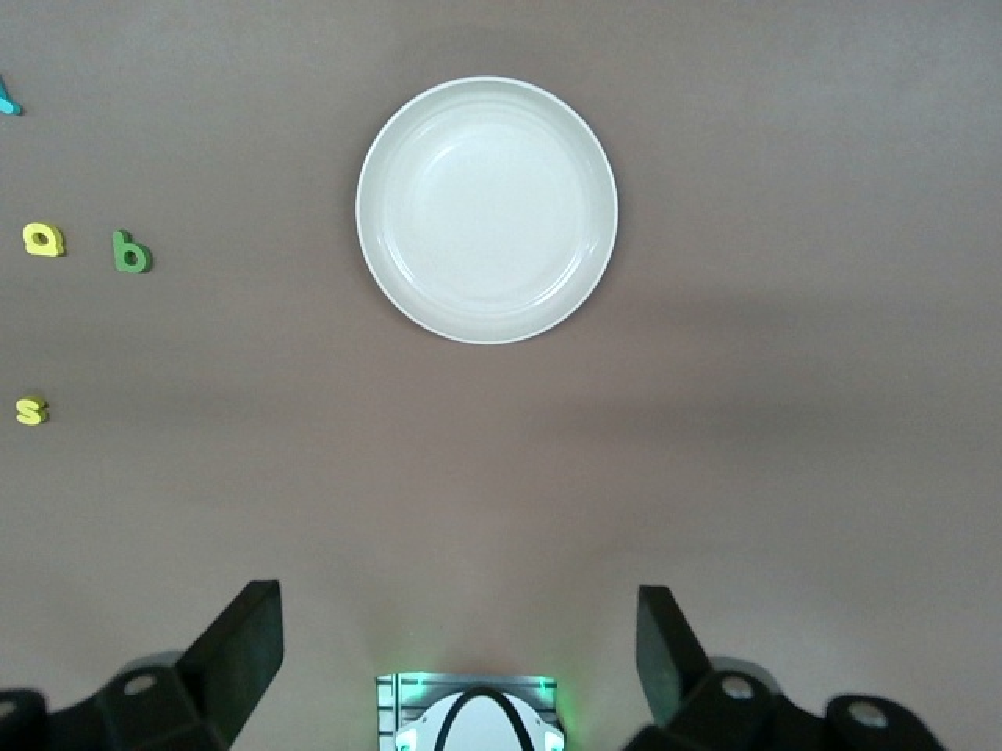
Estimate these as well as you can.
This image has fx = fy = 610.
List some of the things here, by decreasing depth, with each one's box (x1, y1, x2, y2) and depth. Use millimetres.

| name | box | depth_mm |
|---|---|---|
| green letter b | [113, 230, 152, 274] | 486 |
| white plate | [355, 77, 618, 344] | 472 |

